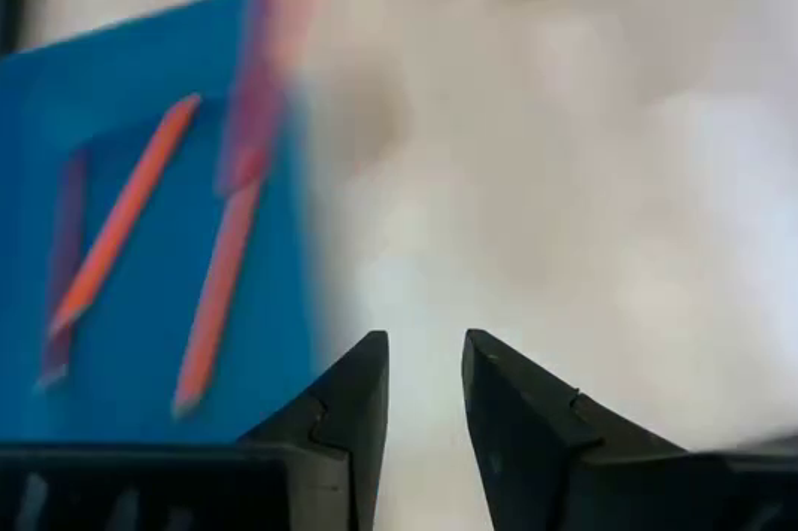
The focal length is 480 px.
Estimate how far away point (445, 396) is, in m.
0.243
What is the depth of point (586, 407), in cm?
6.9
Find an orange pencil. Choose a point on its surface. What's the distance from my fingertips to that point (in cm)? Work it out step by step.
Where the fingertips would meet: pixel (428, 351), depth ~ 11.0 cm
Orange pencil: pixel (148, 170), depth ~ 31.6 cm
Ahead = object depth - fingertip depth = 31.6 - 11.0 = 20.6 cm
Right of the fingertips ~ -16.5 cm
Down from the fingertips ~ -8.3 cm
Total distance = sqrt(ahead**2 + right**2 + down**2) = sqrt(20.6**2 + (-16.5)**2 + (-8.3)**2) = 27.7 cm
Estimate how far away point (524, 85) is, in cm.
29.5
